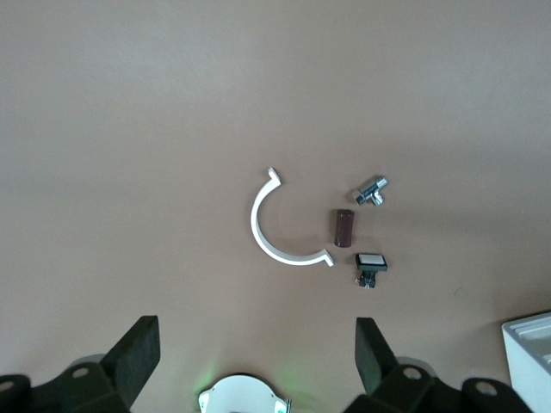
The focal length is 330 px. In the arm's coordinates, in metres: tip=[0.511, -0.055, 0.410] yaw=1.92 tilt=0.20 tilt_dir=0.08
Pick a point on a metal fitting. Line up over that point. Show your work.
Metal fitting: pixel (373, 191)
Going straight down, the gripper lands at: (284, 178)
Gap right in the image ~ 0.143 m
Gap up in the image ~ -0.018 m
Image right, in the arm's axes = (cos(yaw), sin(yaw)) = (cos(1.92), sin(1.92)) = (-0.342, 0.940)
Image up, in the arm's axes = (-sin(yaw), cos(yaw)) = (-0.940, -0.342)
Move = gap right * image right + gap up * image up = 0.143 * (-0.342, 0.940) + (-0.018) * (-0.940, -0.342) = (-0.032, 0.141) m
New position = tip + move = (0.511, -0.055) + (-0.032, 0.141) = (0.479, 0.086) m
Length of the move = sqrt((-0.032)**2 + 0.141**2) = 0.145 m
Lined up before moving (within 0.02 m)? 0.145 >= 0.02, so no
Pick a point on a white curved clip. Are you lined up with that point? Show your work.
White curved clip: pixel (269, 248)
Going straight down, the gripper lands at: (284, 178)
Gap right in the image ~ -0.030 m
Gap up in the image ~ -0.121 m
Image right, in the arm's axes = (cos(yaw), sin(yaw)) = (cos(1.92), sin(1.92)) = (-0.342, 0.940)
Image up, in the arm's axes = (-sin(yaw), cos(yaw)) = (-0.940, -0.342)
Move = gap right * image right + gap up * image up = -0.030 * (-0.342, 0.940) + (-0.121) * (-0.940, -0.342) = (0.124, 0.013) m
New position = tip + move = (0.511, -0.055) + (0.124, 0.013) = (0.635, -0.042) m
Length of the move = sqrt(0.124**2 + 0.013**2) = 0.125 m
Lined up (within 0.02 m)? 0.125 >= 0.02, so no
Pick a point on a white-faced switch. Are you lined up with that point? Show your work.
White-faced switch: pixel (370, 265)
Going straight down, the gripper lands at: (284, 178)
Gap right in the image ~ 0.145 m
Gap up in the image ~ -0.146 m
Image right, in the arm's axes = (cos(yaw), sin(yaw)) = (cos(1.92), sin(1.92)) = (-0.342, 0.940)
Image up, in the arm's axes = (-sin(yaw), cos(yaw)) = (-0.940, -0.342)
Move = gap right * image right + gap up * image up = 0.145 * (-0.342, 0.940) + (-0.146) * (-0.940, -0.342) = (0.088, 0.186) m
New position = tip + move = (0.511, -0.055) + (0.088, 0.186) = (0.599, 0.131) m
Length of the move = sqrt(0.088**2 + 0.186**2) = 0.206 m
Lined up (within 0.02 m)? 0.206 >= 0.02, so no
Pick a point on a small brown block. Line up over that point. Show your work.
Small brown block: pixel (344, 229)
Going straight down, the gripper lands at: (284, 178)
Gap right in the image ~ 0.100 m
Gap up in the image ~ -0.083 m
Image right, in the arm's axes = (cos(yaw), sin(yaw)) = (cos(1.92), sin(1.92)) = (-0.342, 0.940)
Image up, in the arm's axes = (-sin(yaw), cos(yaw)) = (-0.940, -0.342)
Move = gap right * image right + gap up * image up = 0.100 * (-0.342, 0.940) + (-0.083) * (-0.940, -0.342) = (0.044, 0.122) m
New position = tip + move = (0.511, -0.055) + (0.044, 0.122) = (0.555, 0.067) m
Length of the move = sqrt(0.044**2 + 0.122**2) = 0.130 m
Lined up before moving (within 0.02 m)? 0.130 >= 0.02, so no
